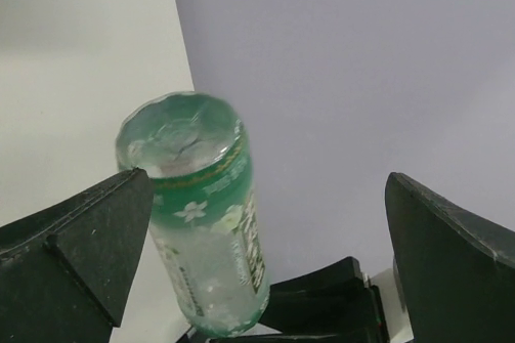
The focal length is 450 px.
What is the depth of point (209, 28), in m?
0.954
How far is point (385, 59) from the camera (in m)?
0.871
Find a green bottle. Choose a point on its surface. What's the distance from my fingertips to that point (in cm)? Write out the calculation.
Where the fingertips would meet: at (266, 178), depth ≈ 14.9 cm
Green bottle: at (182, 136), depth ≈ 21.4 cm
Ahead = object depth - fingertip depth = 21.4 - 14.9 = 6.5 cm
Right of the fingertips ≈ -4.2 cm
Down from the fingertips ≈ -1.3 cm
Distance = sqrt(ahead^2 + right^2 + down^2) = sqrt(6.5^2 + (-4.2)^2 + (-1.3)^2) = 7.8 cm
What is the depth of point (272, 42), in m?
0.923
